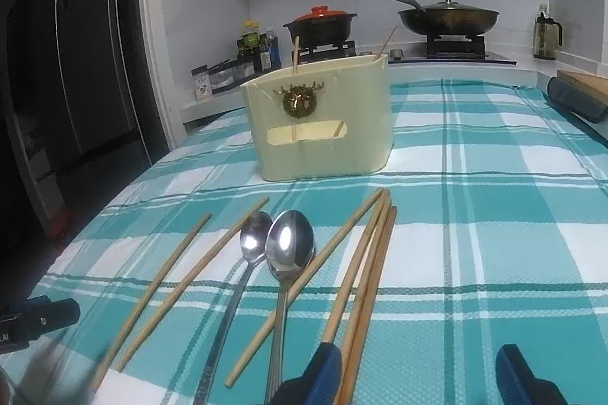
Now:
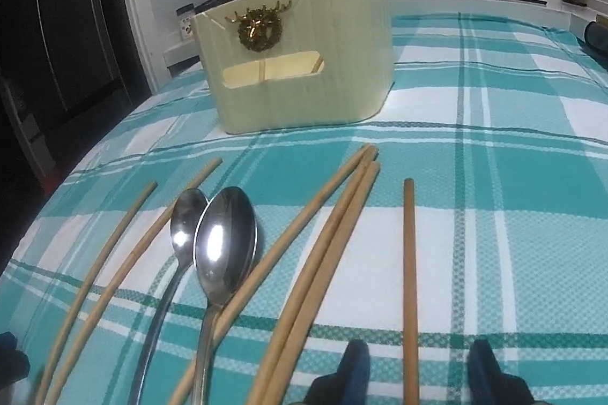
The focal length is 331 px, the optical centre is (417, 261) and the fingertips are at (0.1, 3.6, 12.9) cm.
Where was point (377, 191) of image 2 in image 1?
[391, 216]
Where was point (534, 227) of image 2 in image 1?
[496, 230]
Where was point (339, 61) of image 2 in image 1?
[358, 128]
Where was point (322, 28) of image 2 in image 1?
[347, 103]
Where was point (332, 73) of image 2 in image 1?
[353, 136]
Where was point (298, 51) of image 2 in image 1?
[328, 119]
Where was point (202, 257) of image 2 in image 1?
[277, 250]
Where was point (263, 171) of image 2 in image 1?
[305, 206]
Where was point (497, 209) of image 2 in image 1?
[470, 222]
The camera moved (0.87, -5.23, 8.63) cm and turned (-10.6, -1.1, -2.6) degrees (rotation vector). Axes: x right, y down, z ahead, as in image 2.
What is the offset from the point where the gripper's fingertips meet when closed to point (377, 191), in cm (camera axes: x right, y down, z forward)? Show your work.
Match in image 1: (391, 216)
Lens distortion: small
With the camera's turn undone = (391, 216) rotated by (10.6, 1.1, 2.6) degrees = (400, 150)
Disparity in y = 150 - 191 = -41 px
Pixels from centre = 150 - 261 = -111 px
Depth = (focal length × move down - pixels from centre × move ahead) / disparity = (331 × (-5.23) - (-111) × 8.63) / (-41) = (-1731.13 - (-957.93)) / (-41) = -773.2 / (-41) = 18.9 cm
Right of the camera = (x - centre x) × depth / focal length = (377 - 417) × 18.9 / 331 = -2.3 cm
Down from the camera = (y - centre y) × depth / focal length = (191 - 261) × 18.9 / 331 = -4.0 cm
From the fingertips = (right, down, depth) - fingertips = (-2.3, -4.0, 18.9) - (0.1, 3.6, 12.9) = (-2.4, -7.6, 6.0) cm
Would the fingertips close on that exact spot? no
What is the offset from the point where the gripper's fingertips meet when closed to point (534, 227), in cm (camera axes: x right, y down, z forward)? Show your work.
Match in image 1: (496, 230)
Lens distortion: small
With the camera's turn undone = (496, 230) rotated by (10.6, 1.1, 2.6) degrees = (508, 170)
Disparity in y = 170 - 227 = -57 px
Pixels from centre = 170 - 261 = -91 px
Depth = (focal length × move down - pixels from centre × move ahead) / disparity = (331 × (-5.23) - (-91) × 8.63) / (-57) = (-1731.13 - (-785.33)) / (-57) = -945.8 / (-57) = 16.6 cm
Right of the camera ≈ 6.2 cm
Down from the camera ≈ -1.8 cm
From the fingertips = (right, down, depth) - fingertips = (6.2, -1.8, 16.6) - (0.1, 3.6, 12.9) = (6.1, -5.4, 3.7) cm
Would the fingertips close on that exact spot? no
